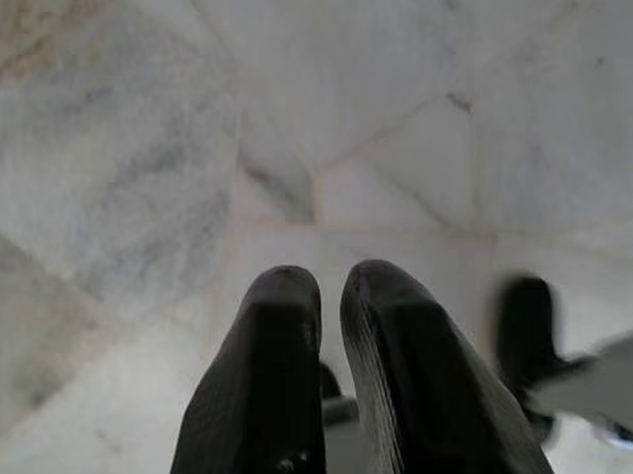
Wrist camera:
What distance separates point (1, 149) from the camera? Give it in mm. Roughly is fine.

634 millimeters

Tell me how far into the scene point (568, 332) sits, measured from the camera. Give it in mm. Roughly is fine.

671 millimeters

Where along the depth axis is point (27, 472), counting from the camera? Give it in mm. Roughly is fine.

619 millimeters

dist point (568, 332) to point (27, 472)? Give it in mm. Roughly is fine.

676 millimeters

